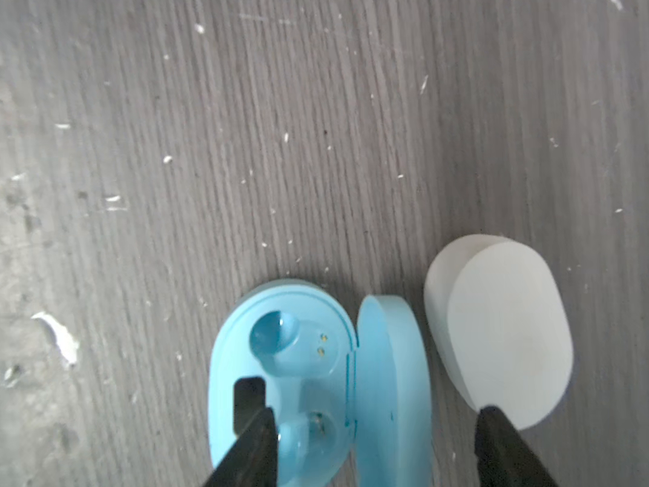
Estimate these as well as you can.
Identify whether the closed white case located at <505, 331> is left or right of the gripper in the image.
right

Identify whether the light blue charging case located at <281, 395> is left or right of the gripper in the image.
left

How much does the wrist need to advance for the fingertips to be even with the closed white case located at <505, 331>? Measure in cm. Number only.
3.2

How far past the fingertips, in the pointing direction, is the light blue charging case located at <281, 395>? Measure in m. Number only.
0.016

